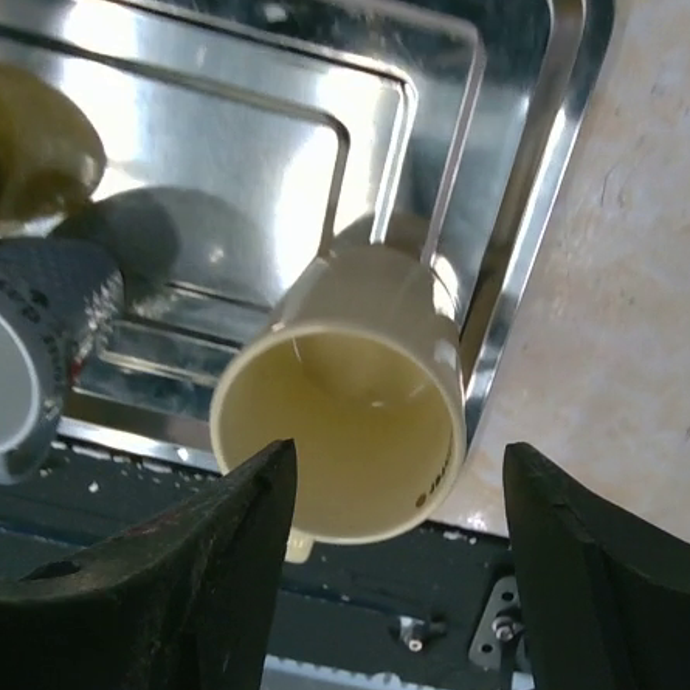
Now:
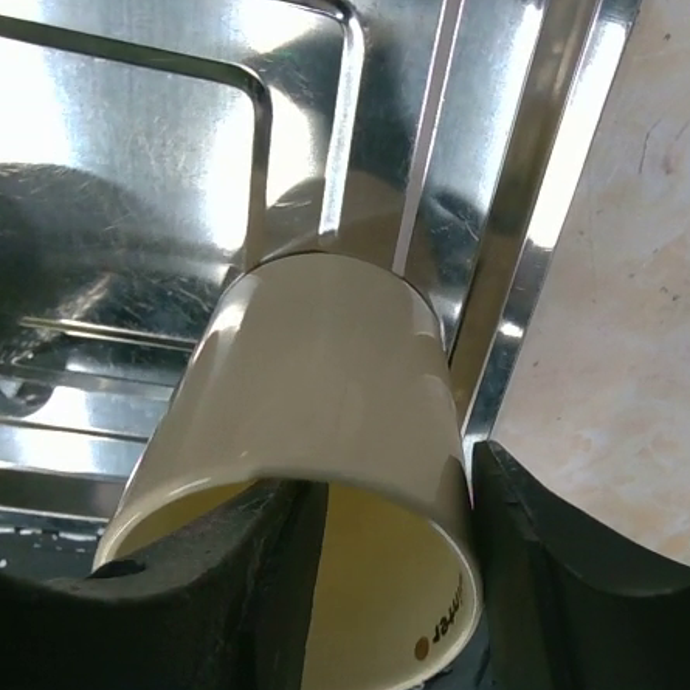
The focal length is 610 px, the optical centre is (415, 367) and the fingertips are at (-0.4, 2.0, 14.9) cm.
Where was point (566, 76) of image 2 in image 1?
[547, 133]
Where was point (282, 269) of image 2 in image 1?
[344, 254]
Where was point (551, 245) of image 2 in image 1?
[534, 251]
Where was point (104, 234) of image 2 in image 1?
[225, 227]
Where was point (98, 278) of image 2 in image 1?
[215, 256]
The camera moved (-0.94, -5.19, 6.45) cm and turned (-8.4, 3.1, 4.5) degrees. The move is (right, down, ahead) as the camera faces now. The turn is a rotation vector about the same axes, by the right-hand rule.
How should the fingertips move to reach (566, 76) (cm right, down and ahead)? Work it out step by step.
In image 1: (547, 133)
Lens distortion: small
With the camera's turn undone = (547, 133) rotated by (8.4, -3.1, -4.5) degrees = (498, 17)
Parallax in x = 498 - 566 = -68 px
Pixels from centre = 498 - 415 = 83 px
Depth = (focal length * move right - pixels from centre * move ahead) / parallax = (610 * (-0.94) - 83 * 6.45) / (-68) = (-573.4 - 535.35) / (-68) = -1108.75 / (-68) = 16.3 cm
Right of the camera = (x - centre x) * depth / focal length = (566 - 415) * 16.3 / 610 = 4.0 cm
Down from the camera = (y - centre y) * depth / focal length = (76 - 367) * 16.3 / 610 = -7.8 cm
Offset = (right, down, depth) - fingertips = (4.0, -7.8, 16.3) - (-0.4, 2.0, 14.9) = (4.4, -9.8, 1.4) cm
If I closed now, would that point be between the fingertips? no
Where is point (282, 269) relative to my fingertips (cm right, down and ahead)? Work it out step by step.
In image 1: (344, 254)
Lens distortion: small
With the camera's turn undone = (344, 254) rotated by (8.4, -3.1, -4.5) degrees = (294, 165)
Parallax in y = 165 - 269 = -104 px
Pixels from centre = 165 - 367 = -202 px
Depth = (focal length * move down - pixels from centre * move ahead) / parallax = (610 * (-5.19) - (-202) * 6.45) / (-104) = (-3165.9 - (-1302.9)) / (-104) = -1863 / (-104) = 17.9 cm
Right of the camera = (x - centre x) * depth / focal length = (282 - 415) * 17.9 / 610 = -3.9 cm
Down from the camera = (y - centre y) * depth / focal length = (269 - 367) * 17.9 / 610 = -2.9 cm
Offset = (right, down, depth) - fingertips = (-3.9, -2.9, 17.9) - (-0.4, 2.0, 14.9) = (-3.5, -4.9, 3.0) cm
If I closed now, would that point be between the fingertips? no
